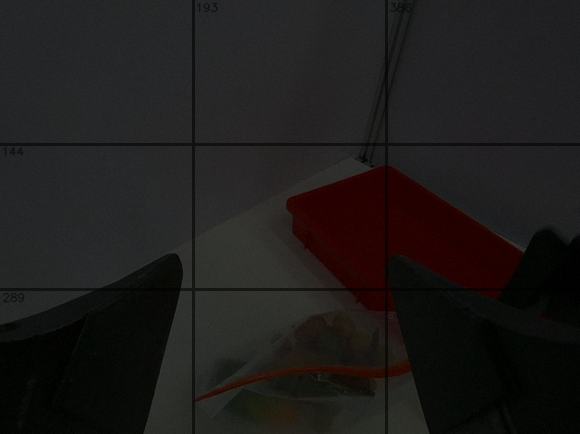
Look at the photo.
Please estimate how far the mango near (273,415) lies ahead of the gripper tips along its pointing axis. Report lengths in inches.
0.6 inches

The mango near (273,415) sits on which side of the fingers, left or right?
Left

